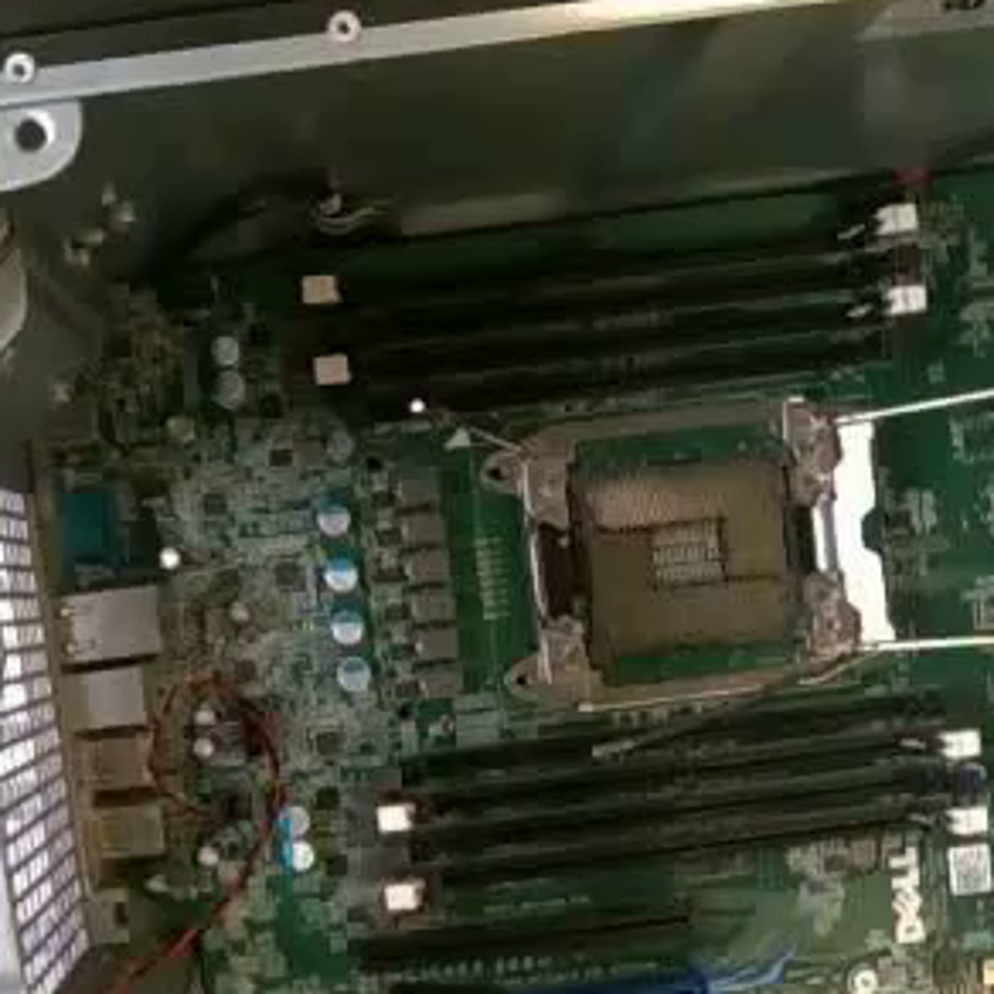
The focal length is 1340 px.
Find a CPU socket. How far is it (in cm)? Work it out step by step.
Position in the image: (682, 573)
Edge pixels: (533, 571), (824, 538)
Apparent size = √((824 − 533)² + (571 − 538)²) = 293 px
Real size ≈ 7.7 cm
Depth = focal length × real size ÷ apparent size = 1340 × 7.7 ÷ 293 = 35.2 cm
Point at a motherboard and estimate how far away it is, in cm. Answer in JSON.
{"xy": [624, 621], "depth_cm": 35.4}
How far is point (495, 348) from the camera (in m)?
0.351
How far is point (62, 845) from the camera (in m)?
0.308
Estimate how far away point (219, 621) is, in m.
0.356
